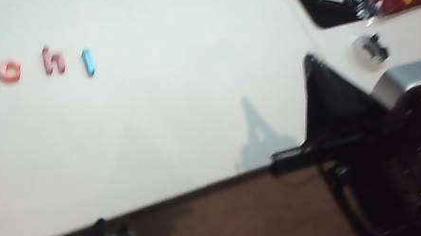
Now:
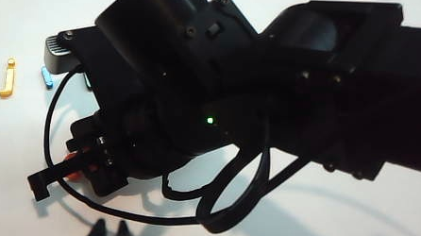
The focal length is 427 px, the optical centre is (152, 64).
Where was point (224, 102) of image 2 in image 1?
moved
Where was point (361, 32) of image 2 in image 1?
moved
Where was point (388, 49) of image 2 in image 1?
moved
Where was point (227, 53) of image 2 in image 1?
moved
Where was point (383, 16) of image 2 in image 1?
moved
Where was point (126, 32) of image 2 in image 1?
moved
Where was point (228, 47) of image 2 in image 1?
moved
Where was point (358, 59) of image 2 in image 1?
moved
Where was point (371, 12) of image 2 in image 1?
moved
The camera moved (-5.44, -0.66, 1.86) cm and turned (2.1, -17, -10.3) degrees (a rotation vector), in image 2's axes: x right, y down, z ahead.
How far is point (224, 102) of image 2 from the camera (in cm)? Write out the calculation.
In image 1: it moved, so can't triangulate
Depth ≈ 20.0 cm
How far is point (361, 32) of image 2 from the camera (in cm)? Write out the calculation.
In image 1: it moved, so can't triangulate
Depth ≈ 17.6 cm
